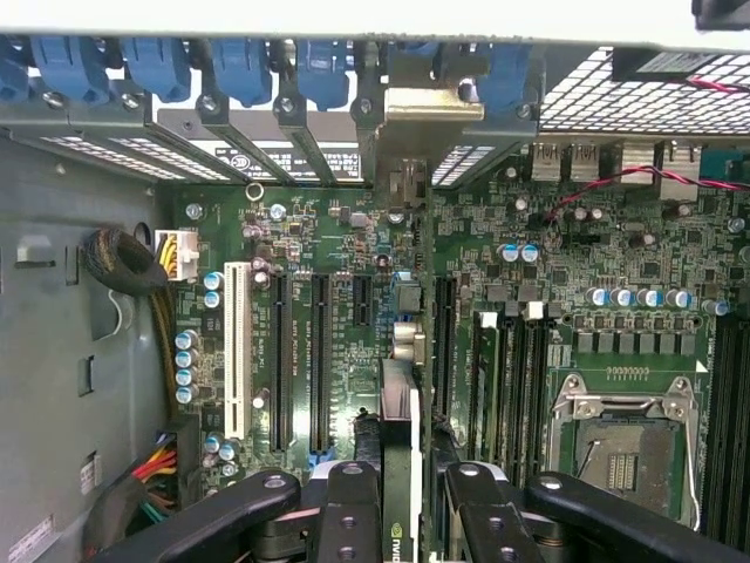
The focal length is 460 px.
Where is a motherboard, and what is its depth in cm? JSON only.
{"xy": [571, 327], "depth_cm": 23.2}
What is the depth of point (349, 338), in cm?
23.3
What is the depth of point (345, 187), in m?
0.23
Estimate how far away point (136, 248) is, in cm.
19.4
